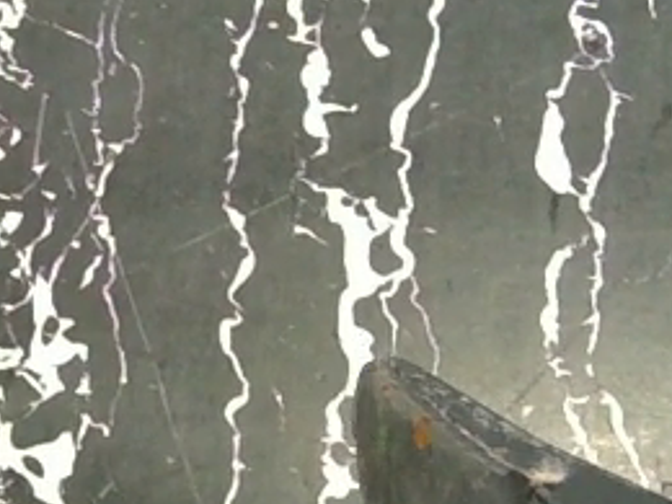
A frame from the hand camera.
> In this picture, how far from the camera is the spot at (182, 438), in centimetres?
Around 32.8 centimetres.
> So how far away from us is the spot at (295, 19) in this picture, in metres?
About 0.362 metres from the camera.
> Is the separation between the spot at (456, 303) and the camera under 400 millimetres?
Yes.
